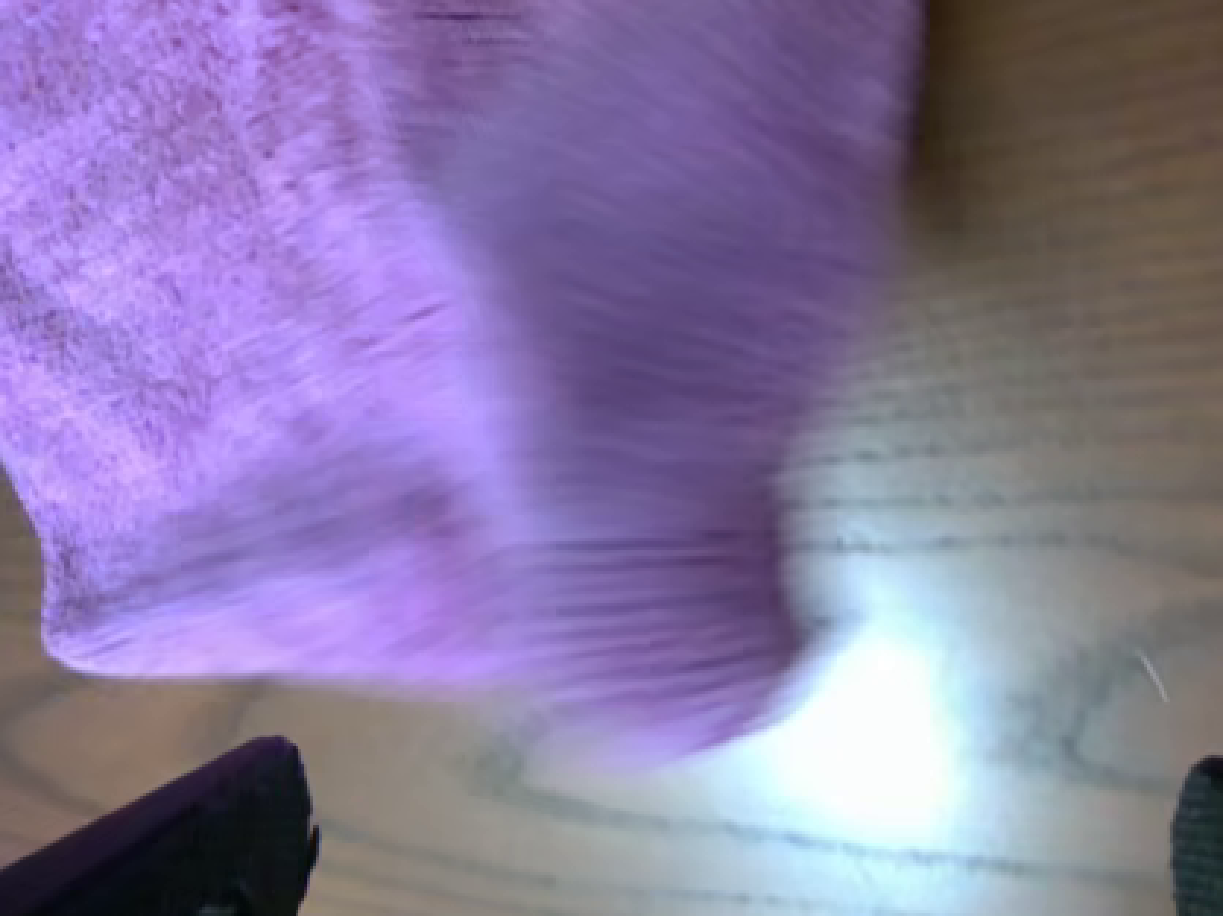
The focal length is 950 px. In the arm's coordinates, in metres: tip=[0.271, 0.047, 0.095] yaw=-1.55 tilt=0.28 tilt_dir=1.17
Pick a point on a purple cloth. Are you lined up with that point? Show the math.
Purple cloth: at (375, 241)
Going straight down, the gripper lands at: (870, 489)
Gap right in the picture ≈ -0.108 m
Gap up in the picture ≈ 0.047 m
Picture right, in the arm's axes = (cos(yaw), sin(yaw)) = (cos(-1.55), sin(-1.55)) = (0.021, -1.000)
Picture up, in the arm's axes = (-sin(yaw), cos(yaw)) = (1.000, 0.021)
Move = gap right × picture right + gap up × picture up = -0.108 × (0.021, -1.000) + 0.047 × (1.000, 0.021) = (0.045, 0.109) m
Target = tip + move = (0.271, 0.047) + (0.045, 0.109) = (0.316, 0.156) m
Distance to move = √(0.045² + 0.109²) = 0.118 m
Lined up (within 0.02 m)? 0.118 ≥ 0.02, so no
